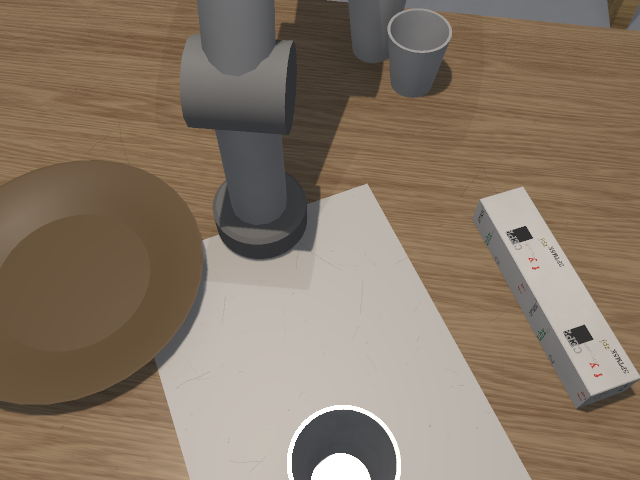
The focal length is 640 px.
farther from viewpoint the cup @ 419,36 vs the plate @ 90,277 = The cup
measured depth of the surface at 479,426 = 52.7 cm
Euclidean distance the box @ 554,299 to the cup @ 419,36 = 32.8 cm
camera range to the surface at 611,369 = 51.4 cm
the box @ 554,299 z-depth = 54.6 cm
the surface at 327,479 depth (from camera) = 50.3 cm
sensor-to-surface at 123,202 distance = 63.1 cm
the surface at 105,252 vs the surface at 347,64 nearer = The surface at 105,252
